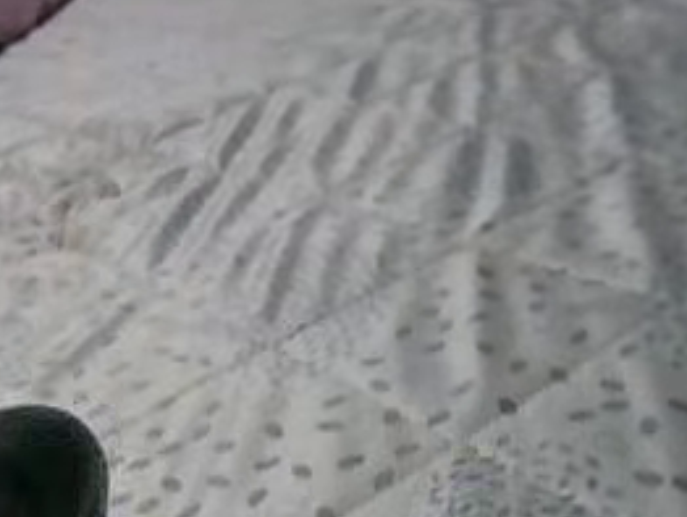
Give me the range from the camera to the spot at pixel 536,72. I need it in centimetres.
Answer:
64.6 cm
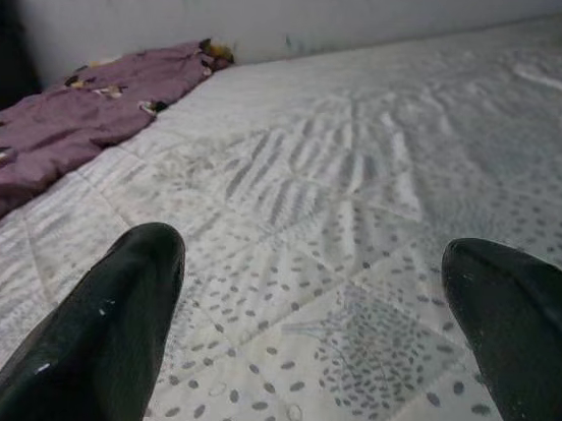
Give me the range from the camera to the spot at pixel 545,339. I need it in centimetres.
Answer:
6.4 cm
